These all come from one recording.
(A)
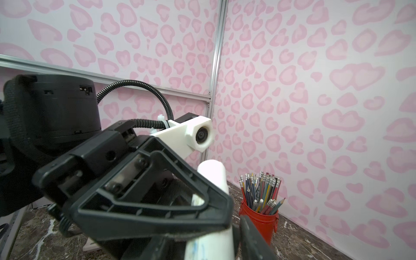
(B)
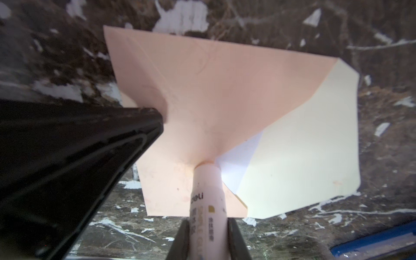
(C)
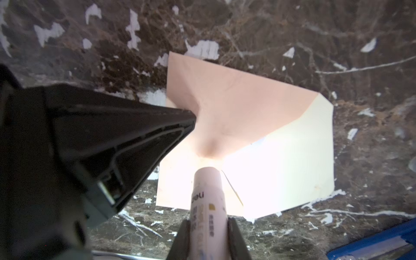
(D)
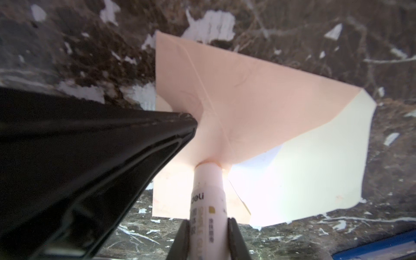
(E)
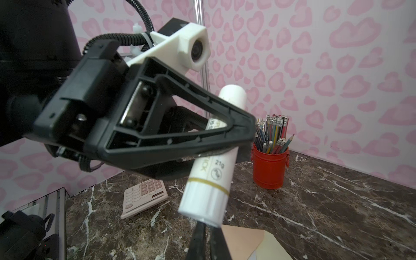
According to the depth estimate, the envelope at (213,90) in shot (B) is 0.083 m from the camera.
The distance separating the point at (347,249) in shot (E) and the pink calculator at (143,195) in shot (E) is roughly 0.482 m.
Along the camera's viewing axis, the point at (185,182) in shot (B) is 0.129 m out.
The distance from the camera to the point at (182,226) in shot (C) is 0.080 m.
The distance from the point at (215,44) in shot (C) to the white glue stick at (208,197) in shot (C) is 0.095 m.
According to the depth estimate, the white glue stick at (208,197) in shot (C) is 0.095 m from the camera.
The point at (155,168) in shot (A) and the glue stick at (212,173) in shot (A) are 0.043 m apart.
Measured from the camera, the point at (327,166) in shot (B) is 0.122 m away.
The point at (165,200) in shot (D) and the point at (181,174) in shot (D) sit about 0.043 m from each other.
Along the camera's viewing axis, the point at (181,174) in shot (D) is 0.123 m out.
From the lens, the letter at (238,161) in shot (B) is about 0.116 m away.
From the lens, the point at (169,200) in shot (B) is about 0.145 m away.
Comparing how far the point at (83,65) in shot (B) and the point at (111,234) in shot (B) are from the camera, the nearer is the point at (83,65) in shot (B).
